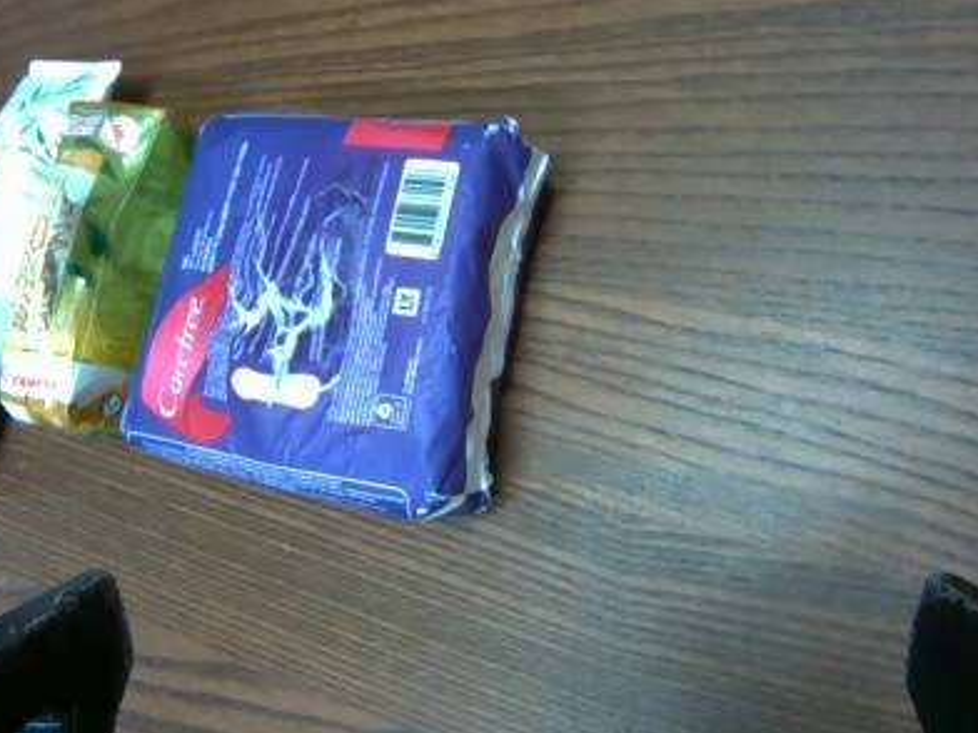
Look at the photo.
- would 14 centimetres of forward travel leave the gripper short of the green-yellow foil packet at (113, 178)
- yes
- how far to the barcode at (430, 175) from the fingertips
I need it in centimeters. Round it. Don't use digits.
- nineteen centimetres
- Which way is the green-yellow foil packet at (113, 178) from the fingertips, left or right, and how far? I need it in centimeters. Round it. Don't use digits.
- left sixteen centimetres
